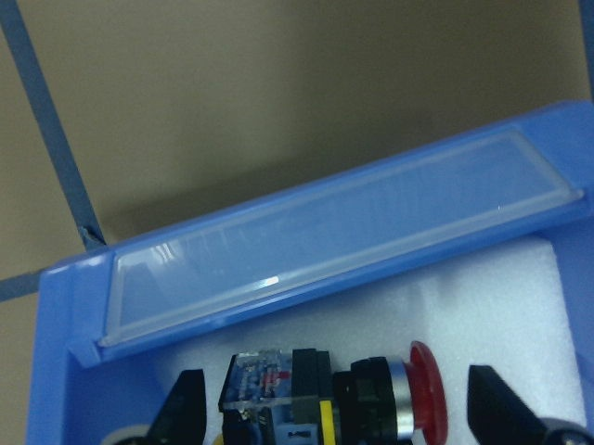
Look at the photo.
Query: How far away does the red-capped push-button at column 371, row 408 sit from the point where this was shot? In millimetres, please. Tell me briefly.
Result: In camera coordinates, the red-capped push-button at column 371, row 408 has a depth of 147 millimetres.
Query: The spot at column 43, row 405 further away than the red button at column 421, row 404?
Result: No.
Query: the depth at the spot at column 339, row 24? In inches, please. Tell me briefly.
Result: The distance between the lens and the spot at column 339, row 24 is 7.1 inches.
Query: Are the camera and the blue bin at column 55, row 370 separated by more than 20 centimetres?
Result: No.
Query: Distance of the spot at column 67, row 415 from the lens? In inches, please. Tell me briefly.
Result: The spot at column 67, row 415 is at a depth of 5.0 inches.
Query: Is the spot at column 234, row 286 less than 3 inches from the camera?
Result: No.
